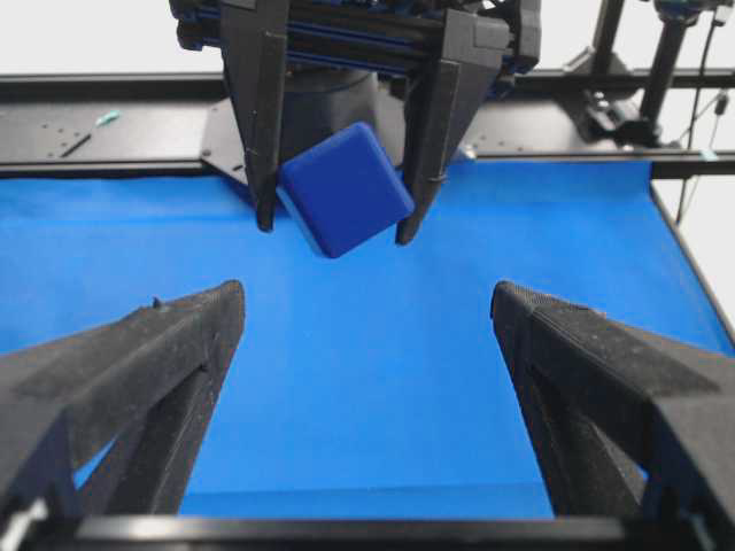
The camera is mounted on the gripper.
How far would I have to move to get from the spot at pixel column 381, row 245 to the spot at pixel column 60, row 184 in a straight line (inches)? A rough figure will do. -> About 12 in
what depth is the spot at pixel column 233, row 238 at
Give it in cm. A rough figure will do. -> About 61 cm
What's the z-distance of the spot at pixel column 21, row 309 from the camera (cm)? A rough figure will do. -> About 55 cm
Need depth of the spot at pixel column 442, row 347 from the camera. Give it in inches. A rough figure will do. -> About 21 in
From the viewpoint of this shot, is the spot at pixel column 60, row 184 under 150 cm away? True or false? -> True
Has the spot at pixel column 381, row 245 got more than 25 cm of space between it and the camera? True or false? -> True
